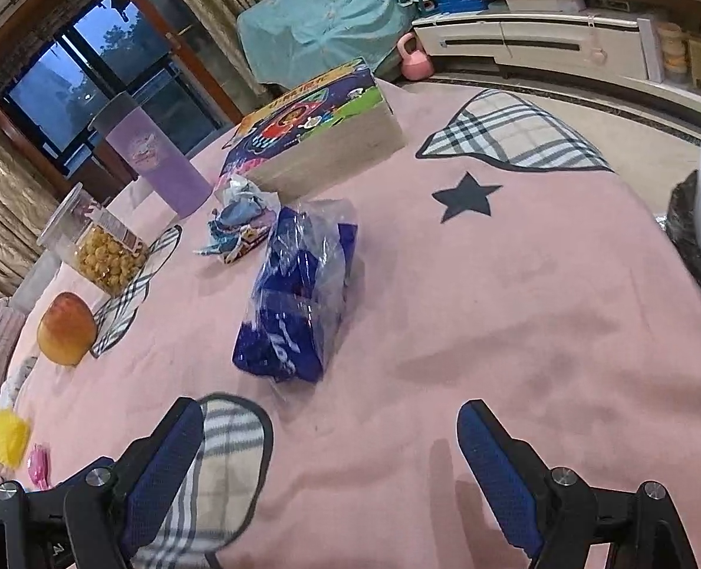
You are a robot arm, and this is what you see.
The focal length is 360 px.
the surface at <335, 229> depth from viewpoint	19.5 cm
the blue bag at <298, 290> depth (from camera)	17.5 cm
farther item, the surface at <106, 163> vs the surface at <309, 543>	the surface at <106, 163>
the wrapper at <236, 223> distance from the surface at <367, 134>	13.0 cm
